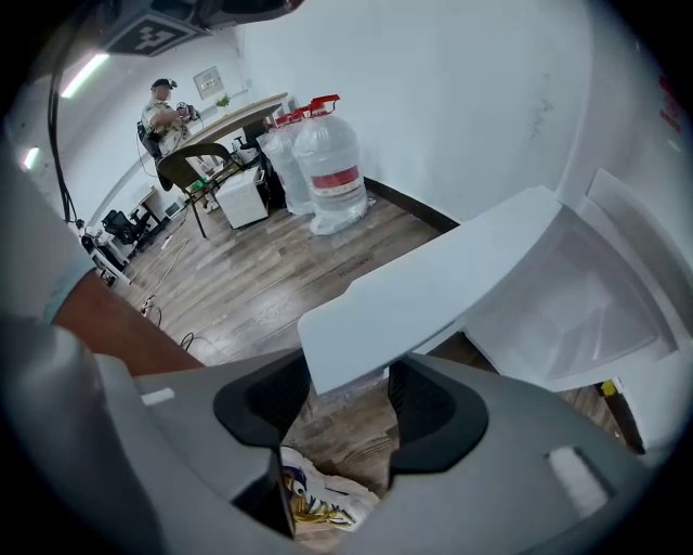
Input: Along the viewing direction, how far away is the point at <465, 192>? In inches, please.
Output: 16.6 inches
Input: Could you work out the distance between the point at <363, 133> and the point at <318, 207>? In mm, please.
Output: 434 millimeters
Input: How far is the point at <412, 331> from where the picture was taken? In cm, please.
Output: 8.0 centimeters
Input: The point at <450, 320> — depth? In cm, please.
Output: 7.8 centimeters
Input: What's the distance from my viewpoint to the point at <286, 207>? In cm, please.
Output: 99.6 centimeters
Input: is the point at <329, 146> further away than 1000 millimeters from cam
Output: no
